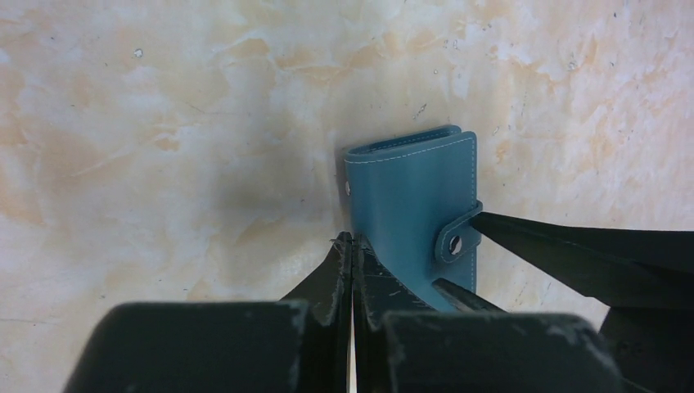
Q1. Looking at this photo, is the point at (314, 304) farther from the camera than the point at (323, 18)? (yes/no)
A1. No

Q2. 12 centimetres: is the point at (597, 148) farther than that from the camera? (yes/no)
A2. Yes

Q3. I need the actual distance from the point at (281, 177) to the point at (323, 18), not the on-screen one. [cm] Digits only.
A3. 6.6

